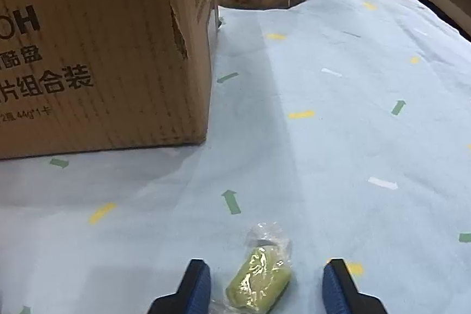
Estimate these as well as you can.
Prompt: Looking at the picture, would you say the light blue cloth located at (363, 128) is left or right of the small green snack?
Response: right

Prompt: If the small green snack were pushed to the light blue cloth located at (363, 128), would it move closer to the viewer or farther from the viewer?
Response: farther

Prompt: To be placed on the small green snack, does the light blue cloth located at (363, 128) have to go down or up in the frame?
Response: down

